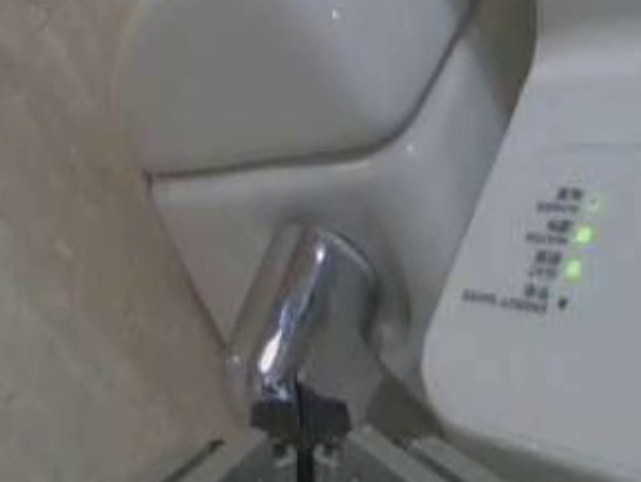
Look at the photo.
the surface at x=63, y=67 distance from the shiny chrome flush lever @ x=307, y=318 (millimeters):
255
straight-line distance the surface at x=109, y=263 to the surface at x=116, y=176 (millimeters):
48
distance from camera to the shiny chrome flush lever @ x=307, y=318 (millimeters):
355
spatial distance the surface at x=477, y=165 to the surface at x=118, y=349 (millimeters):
291
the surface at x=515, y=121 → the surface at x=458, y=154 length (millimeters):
57
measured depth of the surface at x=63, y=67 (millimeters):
495
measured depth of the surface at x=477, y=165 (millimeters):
343
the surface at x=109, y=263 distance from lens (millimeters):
511
